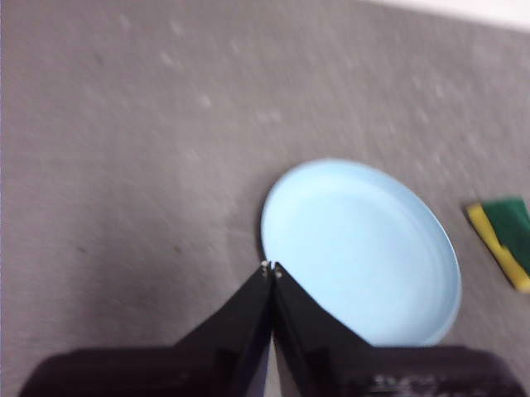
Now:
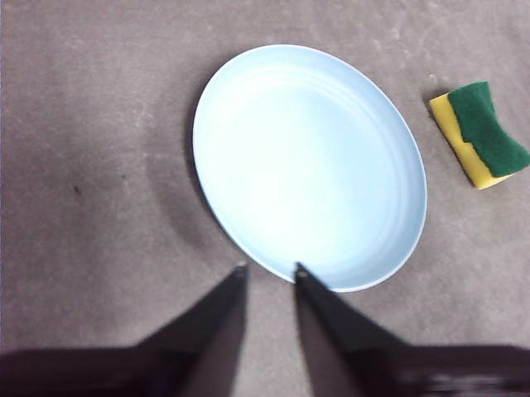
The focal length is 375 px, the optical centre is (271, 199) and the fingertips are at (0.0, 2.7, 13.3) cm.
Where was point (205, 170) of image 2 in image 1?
[268, 246]
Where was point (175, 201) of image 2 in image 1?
[244, 266]
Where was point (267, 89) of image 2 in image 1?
[321, 192]
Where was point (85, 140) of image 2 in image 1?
[188, 216]
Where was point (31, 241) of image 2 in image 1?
[140, 280]
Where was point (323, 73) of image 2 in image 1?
[369, 183]
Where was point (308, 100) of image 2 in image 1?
[356, 202]
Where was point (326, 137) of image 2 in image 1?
[371, 232]
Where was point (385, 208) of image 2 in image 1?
[421, 293]
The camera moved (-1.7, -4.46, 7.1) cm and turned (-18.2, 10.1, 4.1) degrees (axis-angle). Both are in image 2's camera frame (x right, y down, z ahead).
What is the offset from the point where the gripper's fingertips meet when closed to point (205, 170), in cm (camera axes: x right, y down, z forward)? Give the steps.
Match in image 1: (268, 246)
Lens distortion: small
Corrected for the turn = (268, 246) rotated by (18.2, -10.1, -4.1) degrees = (199, 128)
Disparity in y = 128 - 170 = -42 px
Pixels from centre = 128 - 199 = -71 px
Depth = (focal length * move down - pixels from centre * move ahead) / disparity = (375 * (-4.46) - (-71) * 7.1) / (-42) = (-1672.5 - (-504.1)) / (-42) = -1168.4 / (-42) = 27.8 cm
Right of the camera = (x - centre x) * depth / focal length = (205 - 271) * 27.8 / 375 = -4.9 cm
Down from the camera = (y - centre y) * depth / focal length = (170 - 199) * 27.8 / 375 = -2.1 cm
From the fingertips = (right, down, depth) - fingertips = (-4.9, -2.1, 27.8) - (0.0, 2.7, 13.3) = (-4.9, -4.8, 14.5) cm
Between the fingers? no
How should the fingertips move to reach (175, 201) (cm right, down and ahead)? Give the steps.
Match in image 1: (244, 266)
Lens distortion: small
Corrected for the turn = (244, 266) rotated by (18.2, -10.1, -4.1) degrees = (177, 150)
Disparity in y = 150 - 201 = -51 px
Pixels from centre = 150 - 199 = -49 px
Depth = (focal length * move down - pixels from centre * move ahead) / disparity = (375 * (-4.46) - (-49) * 7.1) / (-51) = (-1672.5 - (-347.9)) / (-51) = -1324.6 / (-51) = 26.0 cm
Right of the camera = (x - centre x) * depth / focal length = (175 - 271) * 26.0 / 375 = -6.7 cm
Down from the camera = (y - centre y) * depth / focal length = (201 - 199) * 26.0 / 375 = 0.1 cm
From the fingertips = (right, down, depth) - fingertips = (-6.7, 0.1, 26.0) - (0.0, 2.7, 13.3) = (-6.7, -2.6, 12.7) cm
Between the fingers? no
